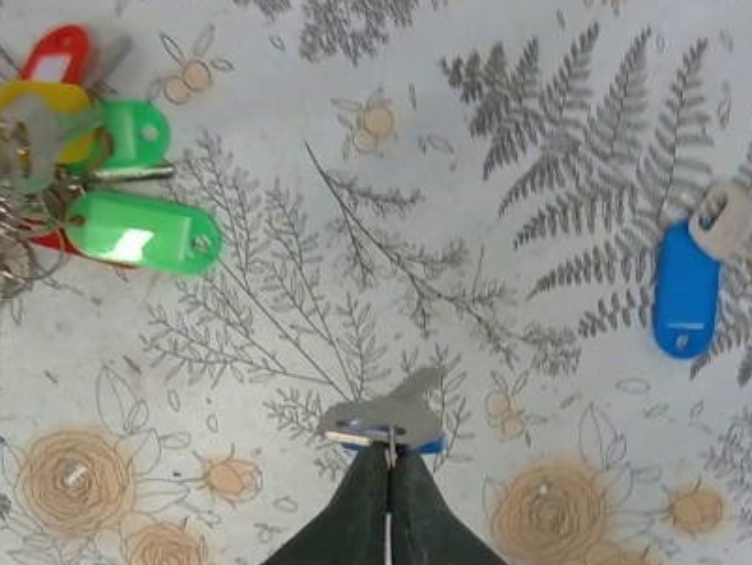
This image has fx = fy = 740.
- If I put my fingers on the right side of the blue tag @ (691, 274), from the camera's view, are they between the blue tag @ (691, 274) and the green key tag @ (139, 231)?
- No
- Knock the green key tag @ (139, 231) into the blue tag @ (691, 274): which way does the blue tag @ (691, 274) go on camera, right or left?
- Right
